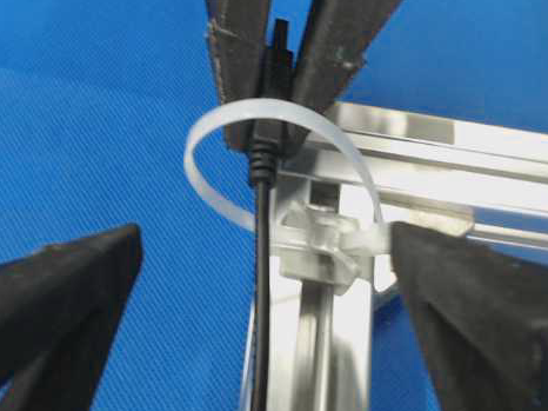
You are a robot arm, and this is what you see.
The z-distance from the camera to pixel 507,39 is 28.0 centimeters.
Depth-wise, pixel 226,355 exceeds pixel 315,72 by 6.5 centimeters.
Looking through the camera, pixel 293,398 is about 17.9 centimeters away.
The camera depth at pixel 8,193 is 22.5 centimeters.
